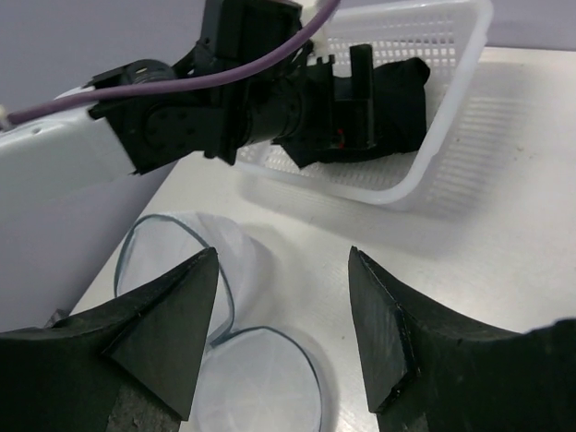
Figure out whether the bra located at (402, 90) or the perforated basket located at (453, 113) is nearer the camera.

The perforated basket is closer to the camera.

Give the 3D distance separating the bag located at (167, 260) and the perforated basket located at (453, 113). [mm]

That's roughly 372 mm.

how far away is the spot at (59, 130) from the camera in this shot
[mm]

232 mm.

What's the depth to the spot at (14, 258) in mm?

It's roughly 637 mm from the lens.

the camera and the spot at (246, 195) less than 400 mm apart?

no

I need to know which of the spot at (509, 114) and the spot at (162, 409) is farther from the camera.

The spot at (509, 114), by depth.

